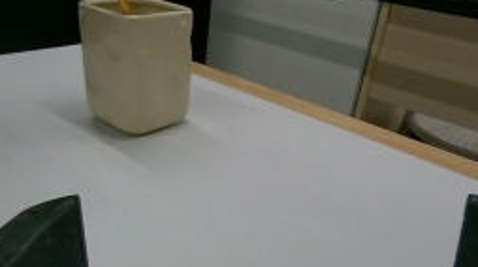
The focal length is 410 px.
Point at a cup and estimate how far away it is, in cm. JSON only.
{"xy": [136, 44], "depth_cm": 33.1}
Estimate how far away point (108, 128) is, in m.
0.390
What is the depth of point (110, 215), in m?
0.277
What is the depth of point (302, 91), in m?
1.642
